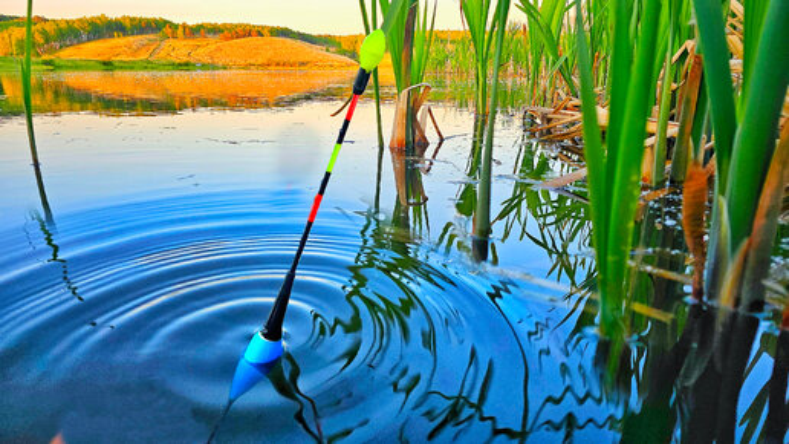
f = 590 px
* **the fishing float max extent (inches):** 7.9
